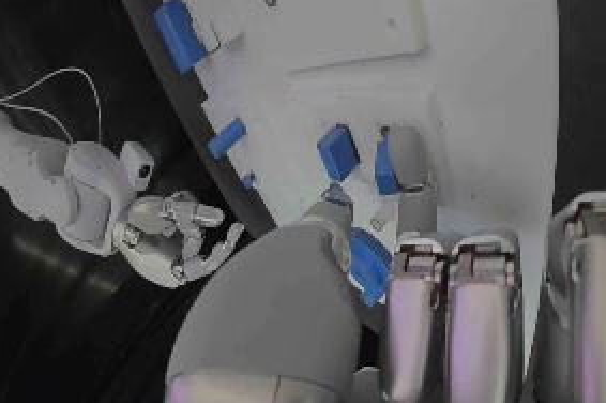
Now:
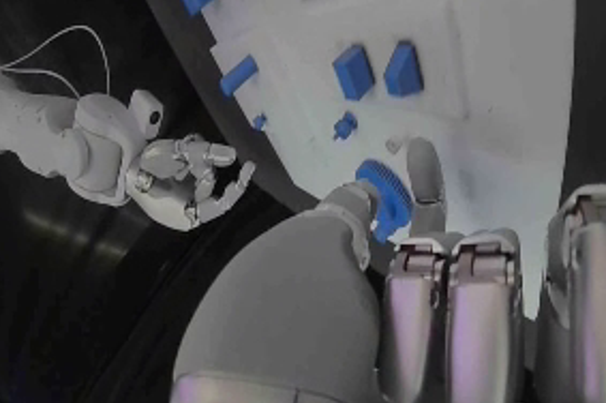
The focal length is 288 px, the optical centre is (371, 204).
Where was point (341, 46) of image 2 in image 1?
[326, 124]
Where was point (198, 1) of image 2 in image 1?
[188, 60]
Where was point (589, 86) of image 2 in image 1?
[572, 175]
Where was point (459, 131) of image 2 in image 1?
[443, 212]
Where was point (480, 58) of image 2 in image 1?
[463, 147]
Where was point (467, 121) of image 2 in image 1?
[451, 203]
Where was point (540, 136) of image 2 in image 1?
[523, 220]
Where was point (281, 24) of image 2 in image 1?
[269, 93]
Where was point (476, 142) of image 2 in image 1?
[460, 223]
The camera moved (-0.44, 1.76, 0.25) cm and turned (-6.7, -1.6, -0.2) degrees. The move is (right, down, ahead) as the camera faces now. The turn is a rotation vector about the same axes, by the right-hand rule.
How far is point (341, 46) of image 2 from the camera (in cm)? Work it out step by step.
Same point in image 1: (326, 124)
Lens distortion: too large to triangulate
Estimated depth ≈ 16.5 cm
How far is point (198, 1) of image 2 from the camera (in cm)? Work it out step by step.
Same point in image 1: (188, 60)
Lens distortion: too large to triangulate
Estimated depth ≈ 22.4 cm
